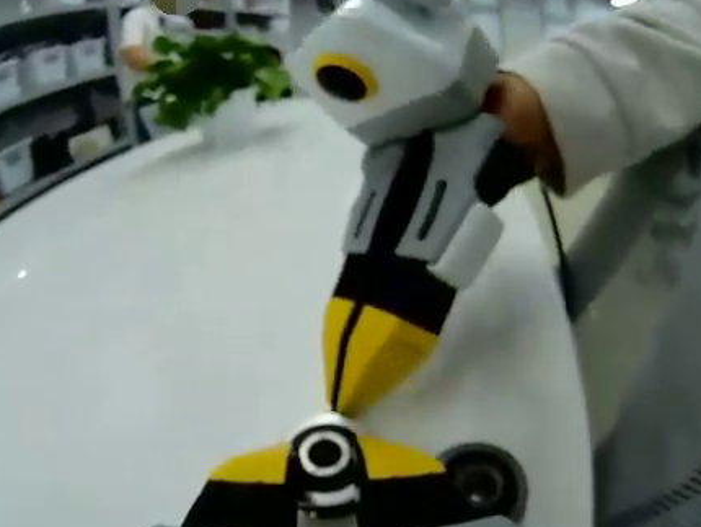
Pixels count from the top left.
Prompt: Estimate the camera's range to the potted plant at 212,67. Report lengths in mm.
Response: 606 mm.

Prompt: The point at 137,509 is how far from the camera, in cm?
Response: 10 cm.

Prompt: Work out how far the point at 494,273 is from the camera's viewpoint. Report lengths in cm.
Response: 24 cm.

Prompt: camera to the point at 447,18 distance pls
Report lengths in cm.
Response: 11 cm.

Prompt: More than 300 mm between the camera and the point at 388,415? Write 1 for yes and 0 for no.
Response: 0

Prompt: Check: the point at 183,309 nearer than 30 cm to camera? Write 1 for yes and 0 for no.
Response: 1

